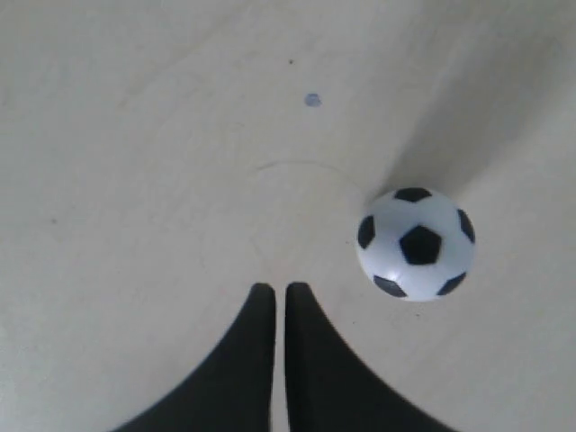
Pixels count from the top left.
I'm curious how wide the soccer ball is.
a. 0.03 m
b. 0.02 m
a. 0.03 m
